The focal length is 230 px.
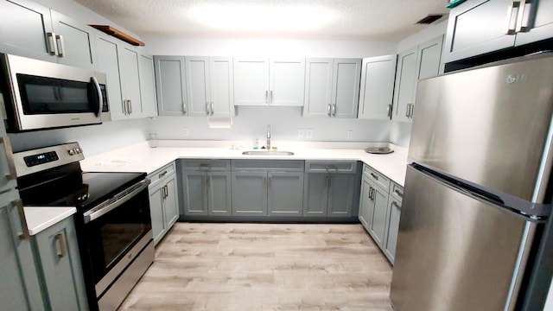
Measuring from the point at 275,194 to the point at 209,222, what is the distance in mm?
953

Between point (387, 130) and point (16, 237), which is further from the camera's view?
point (387, 130)

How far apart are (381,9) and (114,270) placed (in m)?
3.08

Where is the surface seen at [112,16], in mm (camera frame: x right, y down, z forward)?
(-1716, -1453, 2436)

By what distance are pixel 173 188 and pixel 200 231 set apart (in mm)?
617

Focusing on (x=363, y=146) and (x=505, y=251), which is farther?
(x=363, y=146)

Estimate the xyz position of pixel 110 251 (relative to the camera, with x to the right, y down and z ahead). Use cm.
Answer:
(-116, 67, 162)

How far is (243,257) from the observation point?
2.36 m

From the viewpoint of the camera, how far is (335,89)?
9.87ft

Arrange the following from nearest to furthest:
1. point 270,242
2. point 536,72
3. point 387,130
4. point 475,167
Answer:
point 536,72 < point 475,167 < point 270,242 < point 387,130

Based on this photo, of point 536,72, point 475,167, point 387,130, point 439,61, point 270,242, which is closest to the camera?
point 536,72

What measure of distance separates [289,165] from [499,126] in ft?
6.98

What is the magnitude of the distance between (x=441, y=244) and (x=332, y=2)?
198cm

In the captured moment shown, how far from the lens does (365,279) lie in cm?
209

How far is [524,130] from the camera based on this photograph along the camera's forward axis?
0.83m

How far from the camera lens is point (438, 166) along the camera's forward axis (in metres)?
1.22

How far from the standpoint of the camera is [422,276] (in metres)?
1.36

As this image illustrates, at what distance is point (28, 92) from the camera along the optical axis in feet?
4.35

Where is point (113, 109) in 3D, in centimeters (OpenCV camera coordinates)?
(-151, -43, 215)

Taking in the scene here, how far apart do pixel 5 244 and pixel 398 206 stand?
2.45 metres

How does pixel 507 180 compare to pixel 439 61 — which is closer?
pixel 507 180

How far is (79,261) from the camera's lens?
1.39 m

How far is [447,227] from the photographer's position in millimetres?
1159
